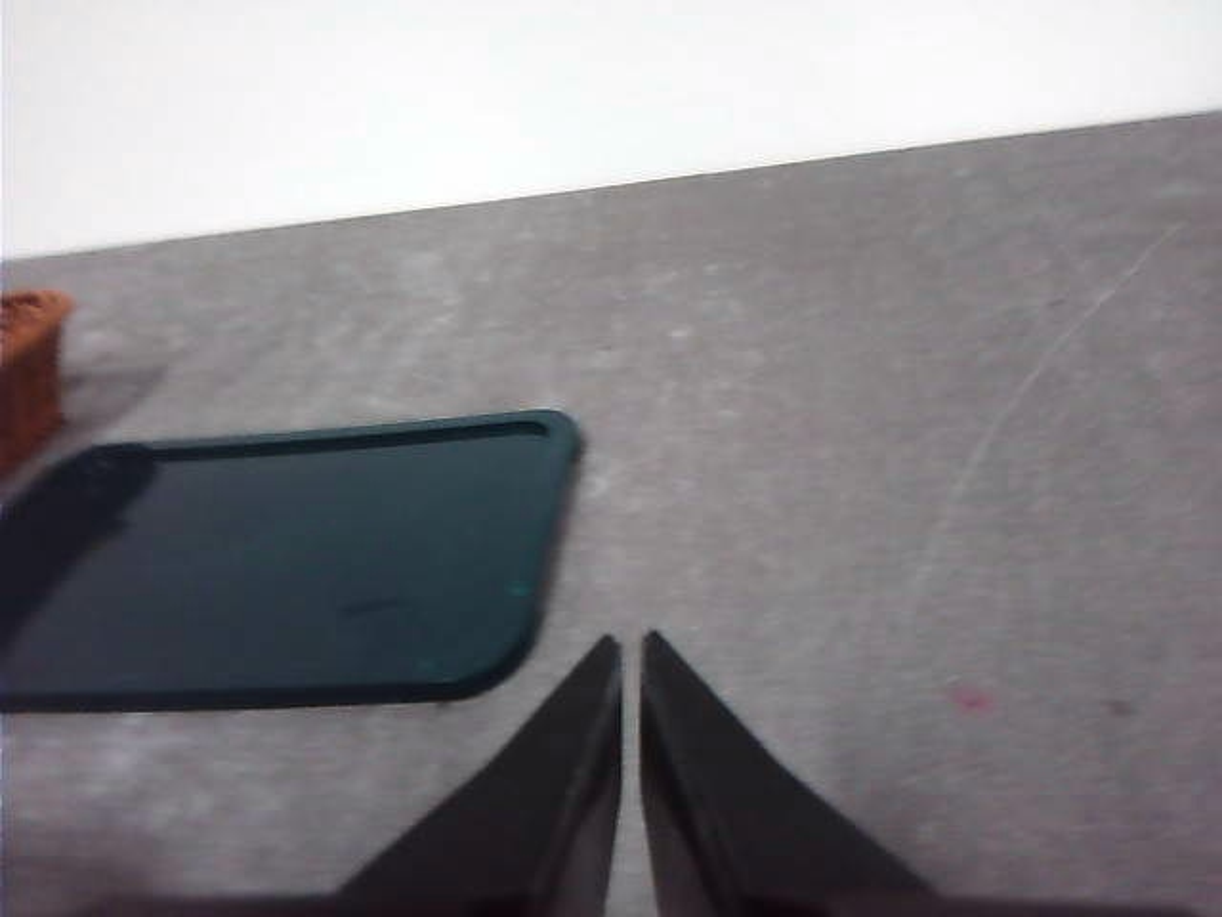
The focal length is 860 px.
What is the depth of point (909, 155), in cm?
64.2
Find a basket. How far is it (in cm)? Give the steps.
Pixel: (29, 363)
Endpoints: (37, 291), (37, 453)
Apparent size = 453 - 291 = 162 px
Real size ≈ 8.8 cm
Depth = focal length · real size / apparent size = 860 · 8.8 / 162 = 46.7 cm
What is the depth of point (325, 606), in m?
0.319
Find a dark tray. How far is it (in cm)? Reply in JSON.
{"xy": [285, 572], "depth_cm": 34.1}
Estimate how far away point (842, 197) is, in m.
0.593
